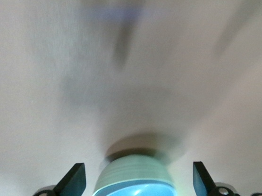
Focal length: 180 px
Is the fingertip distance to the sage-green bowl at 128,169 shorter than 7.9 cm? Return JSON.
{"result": false}
